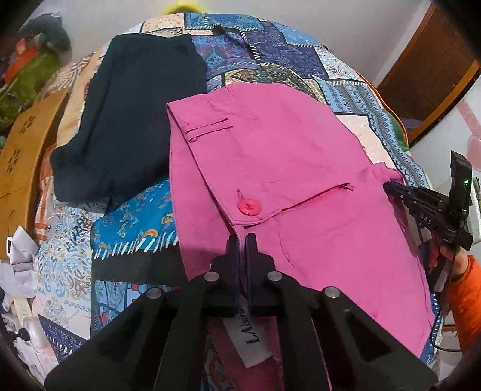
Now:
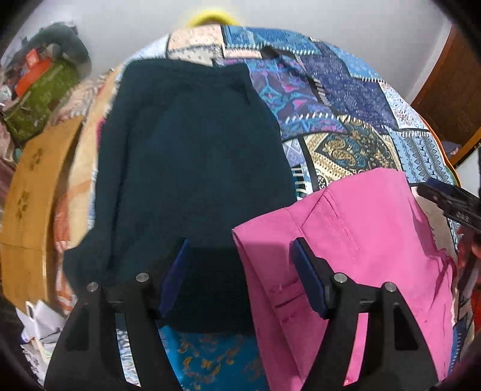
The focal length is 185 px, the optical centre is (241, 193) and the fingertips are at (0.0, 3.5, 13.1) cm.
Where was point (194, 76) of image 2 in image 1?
[152, 42]
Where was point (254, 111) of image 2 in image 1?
[190, 59]
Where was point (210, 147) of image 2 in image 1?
[158, 83]
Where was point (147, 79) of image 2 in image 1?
[124, 45]
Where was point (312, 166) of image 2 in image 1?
[224, 83]
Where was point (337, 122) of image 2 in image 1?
[255, 65]
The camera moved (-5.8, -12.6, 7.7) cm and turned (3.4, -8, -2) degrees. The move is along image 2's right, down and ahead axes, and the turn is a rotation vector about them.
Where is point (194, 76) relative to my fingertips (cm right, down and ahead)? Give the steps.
Same point in image 1: (152, 42)
Lens distortion: too large to triangulate
Depth by eye: about 18.7 cm
Right of the camera: about -5.7 cm
Down from the camera: about -14.2 cm
Offset = (right, down, depth) - fingertips = (-5.7, -14.2, 18.7) - (0.0, 3.5, 13.1) = (-5.7, -17.7, 5.6) cm
Would closing now pinch that exact spot? no
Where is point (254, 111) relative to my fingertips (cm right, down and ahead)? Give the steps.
Same point in image 1: (190, 59)
Lens distortion: too large to triangulate
Depth by eye: about 18.9 cm
Right of the camera: about 1.5 cm
Down from the camera: about -9.1 cm
Offset = (right, down, depth) - fingertips = (1.5, -9.1, 18.9) - (0.0, 3.5, 13.1) = (1.5, -12.6, 5.8) cm
Would closing now pinch that exact spot? no
